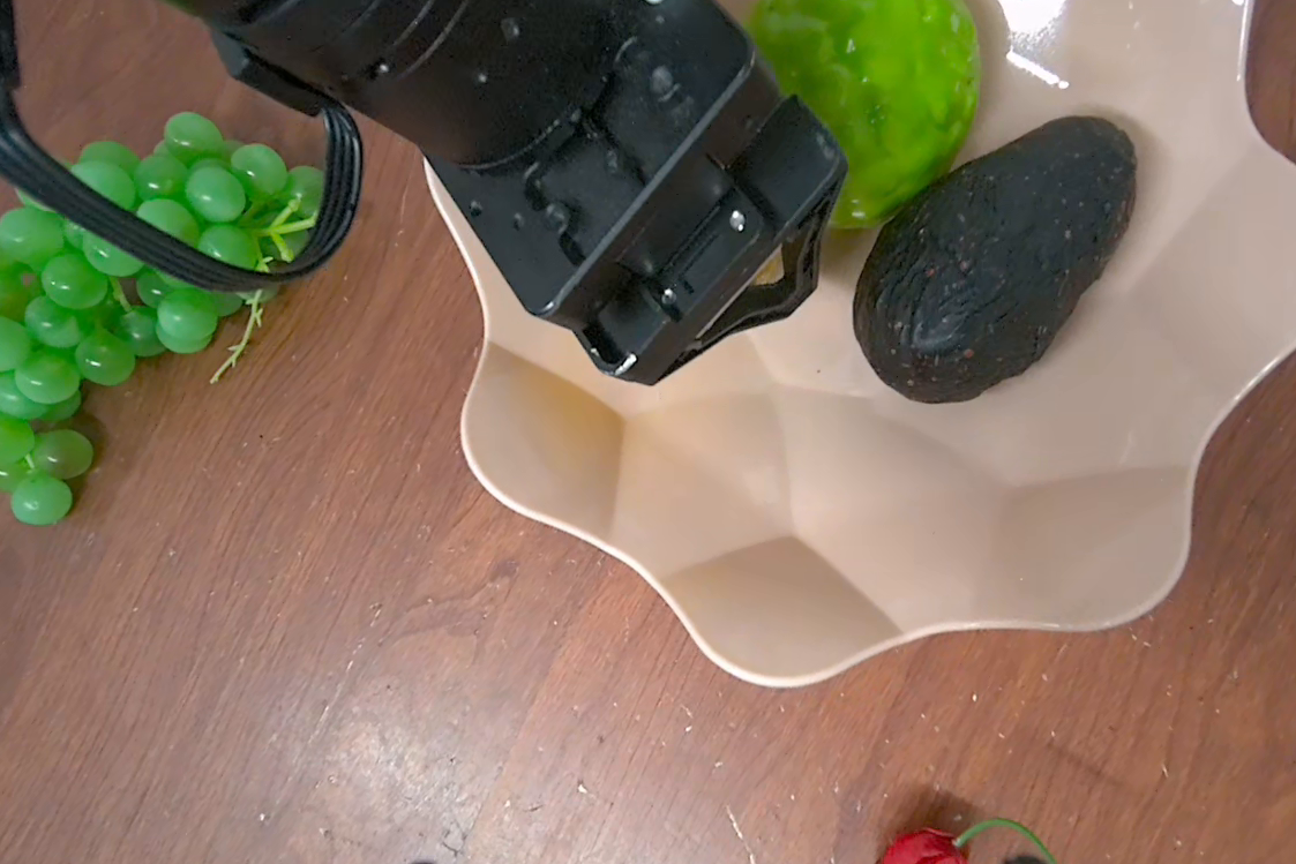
- Turned upside down by a half turn, would the image show the dark avocado in its left half?
= yes
- With columns numbered from the right edge, is the column shift that would bring the dark avocado to the centre negative or positive?
= positive
